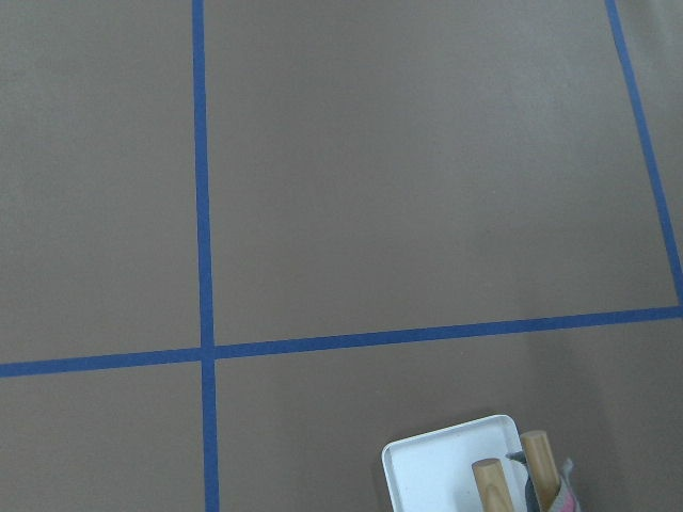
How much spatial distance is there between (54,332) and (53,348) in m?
0.012

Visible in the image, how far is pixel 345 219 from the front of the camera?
1.357 feet

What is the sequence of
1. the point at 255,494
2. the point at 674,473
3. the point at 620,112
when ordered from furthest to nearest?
1. the point at 620,112
2. the point at 674,473
3. the point at 255,494

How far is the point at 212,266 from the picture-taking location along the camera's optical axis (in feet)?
1.296

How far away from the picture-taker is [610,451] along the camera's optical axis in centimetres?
38.9

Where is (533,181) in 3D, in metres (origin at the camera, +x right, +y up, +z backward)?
(0.168, 0.068, -0.436)

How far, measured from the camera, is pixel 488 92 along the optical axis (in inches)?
17.84

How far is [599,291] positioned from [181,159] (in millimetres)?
367

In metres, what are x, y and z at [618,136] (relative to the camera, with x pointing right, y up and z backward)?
(0.254, 0.113, -0.455)

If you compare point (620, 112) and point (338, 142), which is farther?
point (620, 112)

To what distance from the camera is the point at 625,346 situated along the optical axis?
0.410 metres

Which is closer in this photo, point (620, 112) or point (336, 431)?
point (336, 431)

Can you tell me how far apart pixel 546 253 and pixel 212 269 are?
278 mm

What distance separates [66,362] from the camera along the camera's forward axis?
36.8 centimetres

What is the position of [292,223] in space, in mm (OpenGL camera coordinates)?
(-40, 29, -409)

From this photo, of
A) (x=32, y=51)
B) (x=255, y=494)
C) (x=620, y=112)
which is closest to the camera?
(x=255, y=494)

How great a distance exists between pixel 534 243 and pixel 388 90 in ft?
0.608

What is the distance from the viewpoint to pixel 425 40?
460 millimetres

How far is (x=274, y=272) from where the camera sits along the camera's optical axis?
39.8cm

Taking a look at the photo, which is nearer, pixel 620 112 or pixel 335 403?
pixel 335 403

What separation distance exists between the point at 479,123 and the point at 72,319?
1.230ft

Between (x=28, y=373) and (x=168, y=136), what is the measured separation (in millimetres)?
213

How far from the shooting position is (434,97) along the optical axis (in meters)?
0.447
